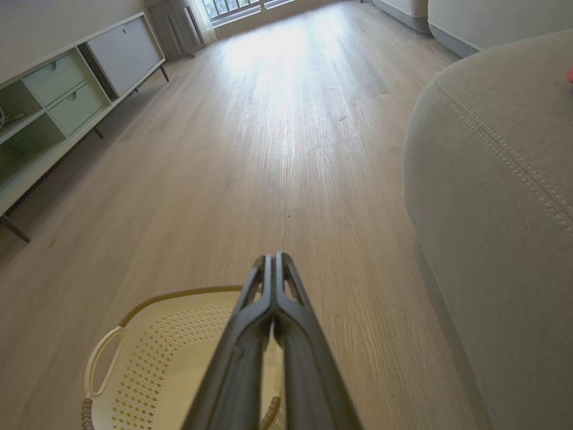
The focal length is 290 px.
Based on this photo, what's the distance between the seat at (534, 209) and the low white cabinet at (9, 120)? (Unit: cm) Approx. 179.6 cm.
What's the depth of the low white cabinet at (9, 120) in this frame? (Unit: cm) Approx. 122.4 cm.
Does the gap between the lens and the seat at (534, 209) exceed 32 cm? No.
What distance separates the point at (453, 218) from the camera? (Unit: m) Approx. 0.355 m.
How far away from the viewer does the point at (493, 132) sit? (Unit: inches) Approx. 11.7 in.
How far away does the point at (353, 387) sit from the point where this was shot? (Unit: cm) Approx. 47.5 cm.
